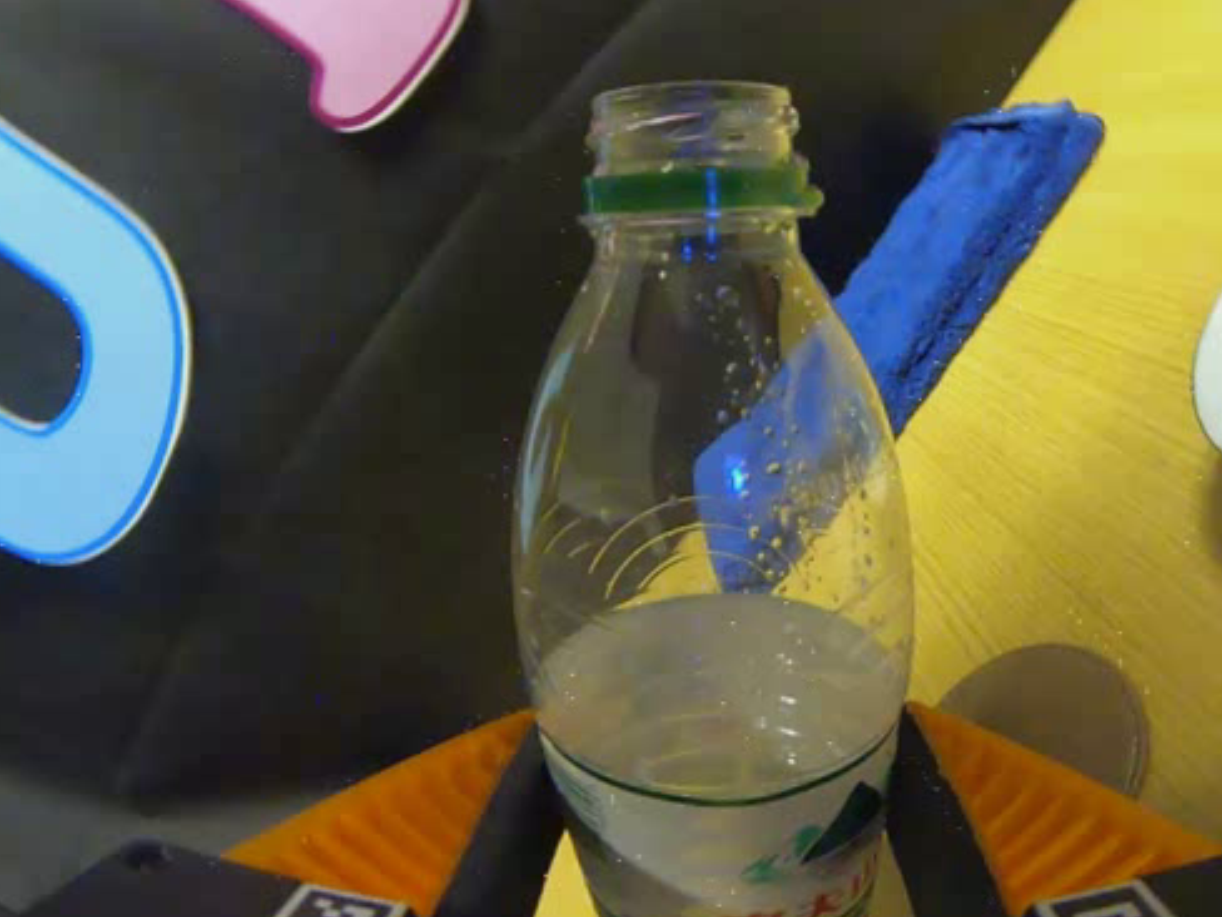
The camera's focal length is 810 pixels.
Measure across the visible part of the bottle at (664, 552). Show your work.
Real size ≈ 5.3 cm
Endpoints: (514, 552), (907, 552)
Size in the image = 907 − 514 = 393 px
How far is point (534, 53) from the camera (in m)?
0.434
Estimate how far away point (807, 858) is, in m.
0.100
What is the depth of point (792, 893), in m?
0.101
